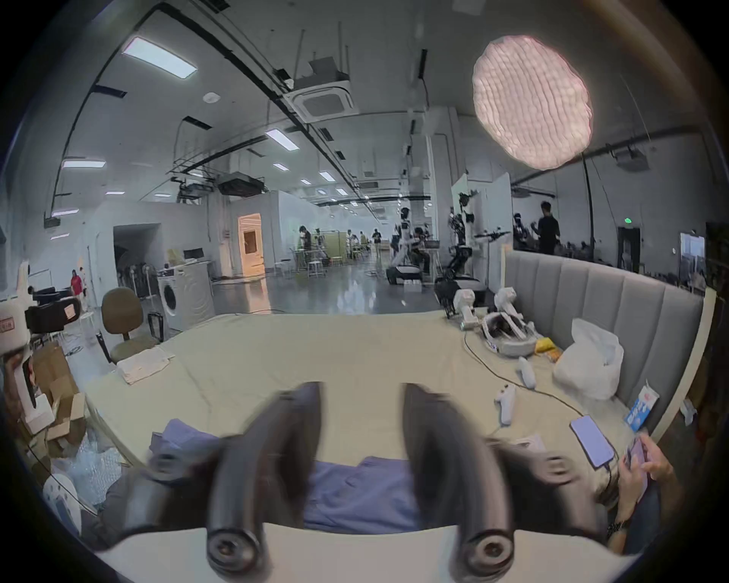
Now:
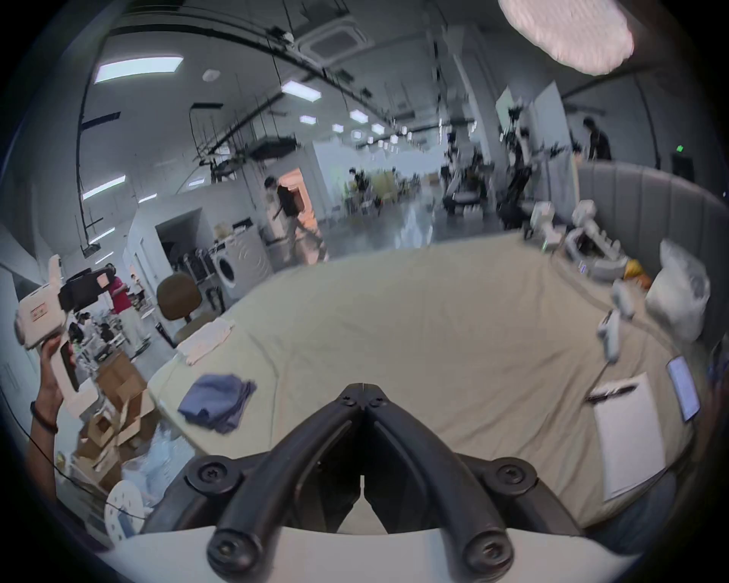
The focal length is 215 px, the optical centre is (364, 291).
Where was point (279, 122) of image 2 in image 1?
[254, 162]
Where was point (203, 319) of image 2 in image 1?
[141, 342]
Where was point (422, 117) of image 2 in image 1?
[384, 188]
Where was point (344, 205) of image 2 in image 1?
[294, 257]
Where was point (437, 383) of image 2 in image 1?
[345, 433]
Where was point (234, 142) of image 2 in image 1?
[209, 169]
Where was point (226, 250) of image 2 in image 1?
[173, 277]
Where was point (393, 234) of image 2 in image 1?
[336, 294]
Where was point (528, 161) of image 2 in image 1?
[469, 243]
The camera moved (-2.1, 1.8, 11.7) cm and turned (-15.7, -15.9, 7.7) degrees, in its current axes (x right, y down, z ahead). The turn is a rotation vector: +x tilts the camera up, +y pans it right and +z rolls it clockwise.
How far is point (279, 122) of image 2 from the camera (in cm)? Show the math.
Match in image 1: (254, 162)
Lens distortion: too large to triangulate
Depth ≈ 550.2 cm
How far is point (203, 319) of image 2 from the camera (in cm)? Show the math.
Match in image 1: (141, 342)
Lens distortion: too large to triangulate
Depth ≈ 138.3 cm
